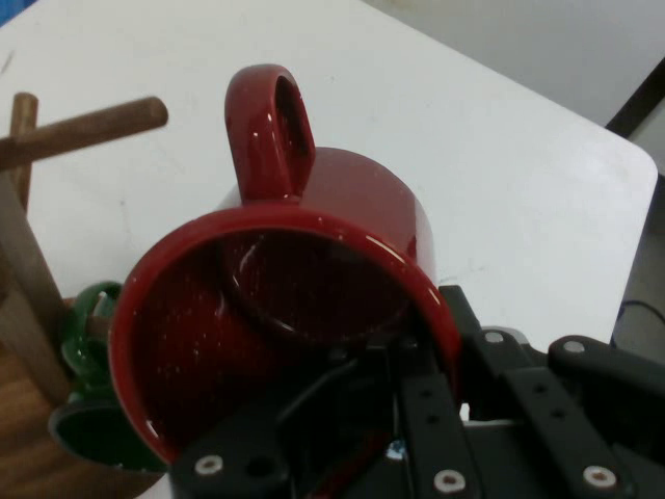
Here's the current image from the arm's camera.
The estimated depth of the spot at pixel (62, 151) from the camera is 194 mm.
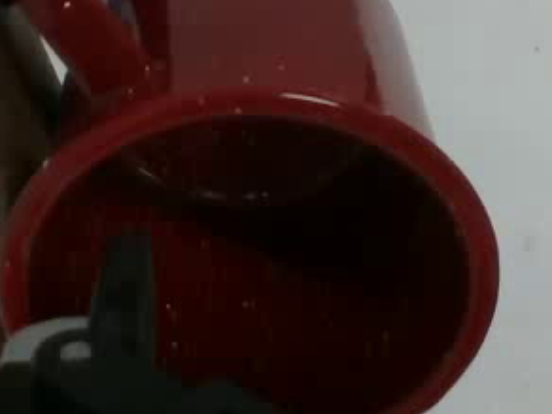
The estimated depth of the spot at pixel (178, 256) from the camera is 308 mm.
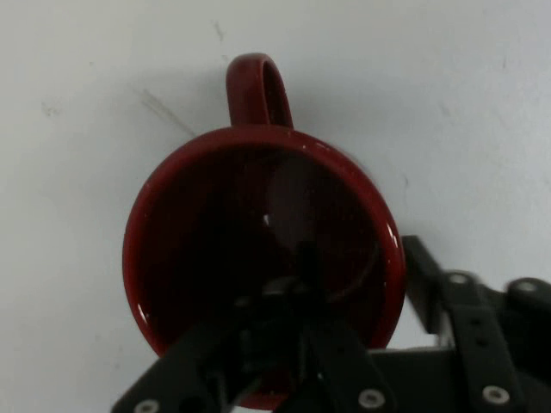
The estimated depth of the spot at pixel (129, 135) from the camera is 252 mm.
